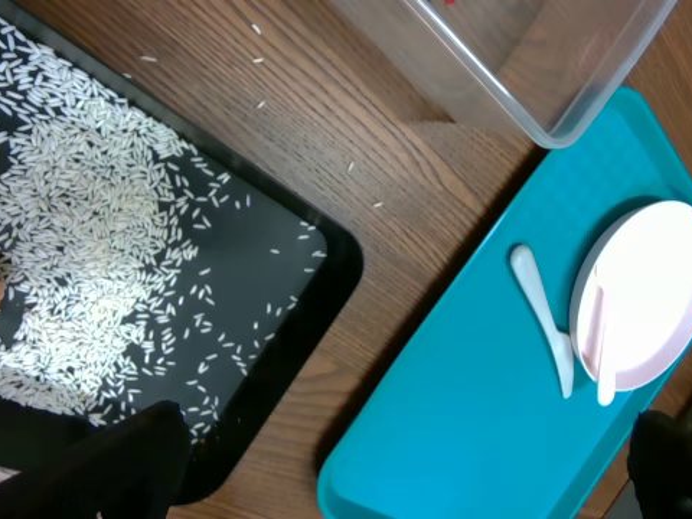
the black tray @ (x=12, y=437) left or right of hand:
Left
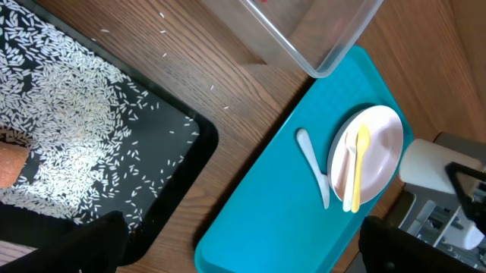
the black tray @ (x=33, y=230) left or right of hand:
Left
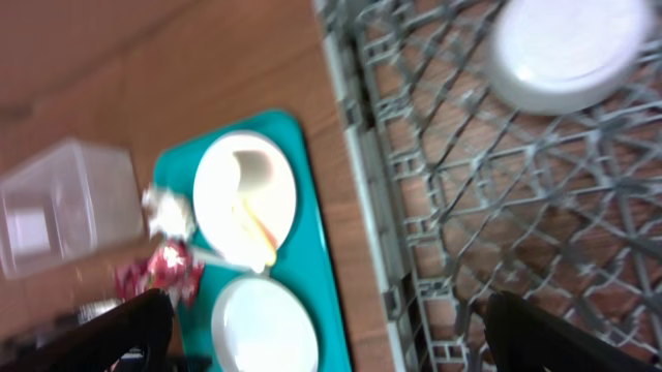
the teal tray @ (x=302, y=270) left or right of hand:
Left
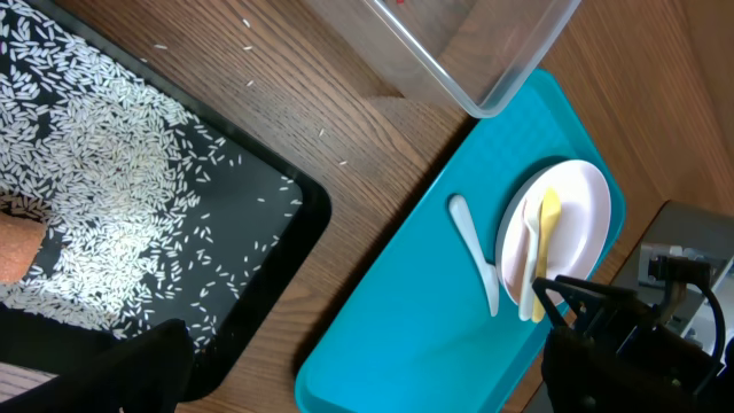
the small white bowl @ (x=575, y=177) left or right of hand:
Right
